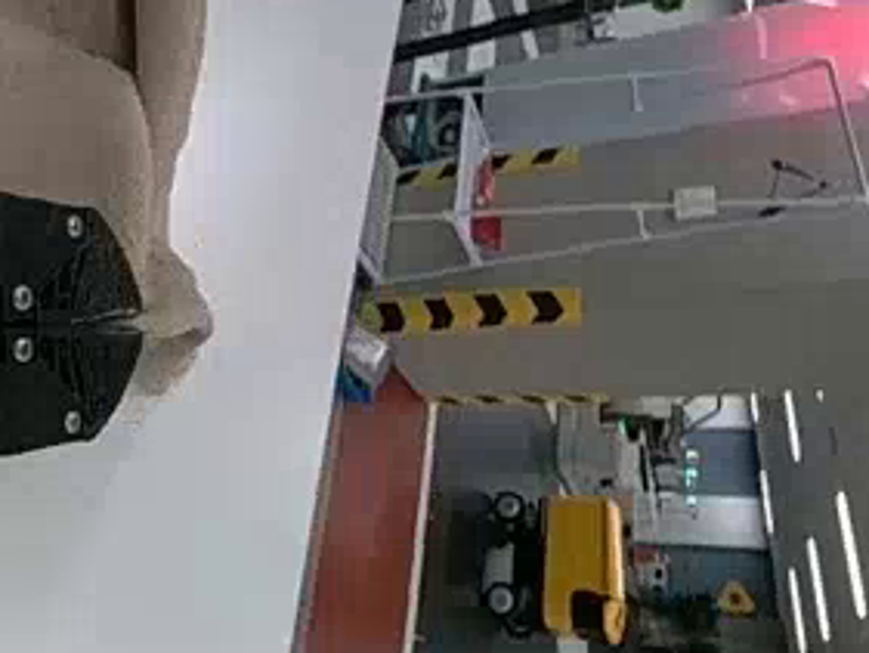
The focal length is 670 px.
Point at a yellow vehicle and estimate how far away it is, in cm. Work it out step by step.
Location: (555, 564)
Opposite edges: (553, 632), (561, 499)
Span in the image = sqrt((561 - 553)^2 + (632 - 499)^2) = 133 px
Actual span: about 71.3 cm
Depth = focal length * actual span / span in the image = 670 * 71.3 / 133 = 359.2 cm
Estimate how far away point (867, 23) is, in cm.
232.9
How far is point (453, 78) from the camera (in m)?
2.922
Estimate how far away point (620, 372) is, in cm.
257.8
